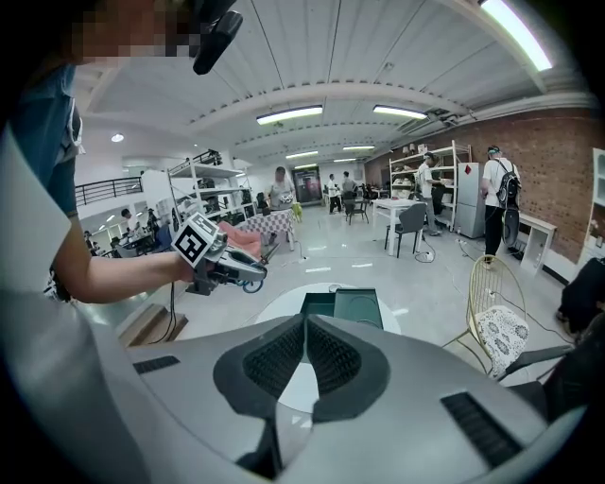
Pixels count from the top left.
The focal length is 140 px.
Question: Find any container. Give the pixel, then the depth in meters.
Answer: (341, 307), 0.57 metres

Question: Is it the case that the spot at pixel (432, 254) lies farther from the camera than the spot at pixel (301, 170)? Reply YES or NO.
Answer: NO

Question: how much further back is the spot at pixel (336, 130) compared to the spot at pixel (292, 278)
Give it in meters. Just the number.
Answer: 2.61

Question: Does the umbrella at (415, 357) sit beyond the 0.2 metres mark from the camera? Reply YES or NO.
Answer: not in the image

